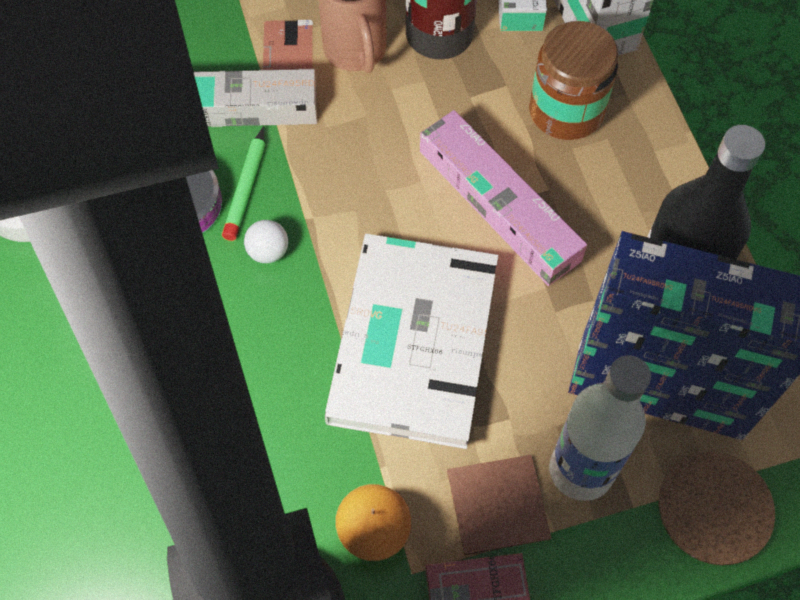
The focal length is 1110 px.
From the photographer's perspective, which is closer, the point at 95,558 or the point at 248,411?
the point at 248,411

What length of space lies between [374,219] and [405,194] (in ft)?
0.143

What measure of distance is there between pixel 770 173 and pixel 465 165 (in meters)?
1.165

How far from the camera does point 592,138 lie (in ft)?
3.868

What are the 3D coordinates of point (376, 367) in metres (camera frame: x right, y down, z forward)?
(-0.022, 0.063, 1.039)

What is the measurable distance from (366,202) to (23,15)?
0.738 metres

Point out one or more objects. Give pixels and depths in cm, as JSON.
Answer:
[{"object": "mug", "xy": [353, 33], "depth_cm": 115.9}, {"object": "ball", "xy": [266, 241], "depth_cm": 107.8}]

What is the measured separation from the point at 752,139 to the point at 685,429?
324 millimetres

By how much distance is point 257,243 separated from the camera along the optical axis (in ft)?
3.542

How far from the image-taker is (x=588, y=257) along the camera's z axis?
1.117 metres

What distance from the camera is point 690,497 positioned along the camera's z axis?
1.006 metres

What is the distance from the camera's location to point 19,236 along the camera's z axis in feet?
3.638

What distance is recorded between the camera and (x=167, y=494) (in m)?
0.655

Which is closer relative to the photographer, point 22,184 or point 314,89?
point 22,184

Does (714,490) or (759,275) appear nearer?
(759,275)

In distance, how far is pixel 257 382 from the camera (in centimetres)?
105.8

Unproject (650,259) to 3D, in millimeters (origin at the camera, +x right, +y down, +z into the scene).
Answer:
(196, -32, 871)

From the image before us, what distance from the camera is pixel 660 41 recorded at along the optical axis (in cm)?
222.8
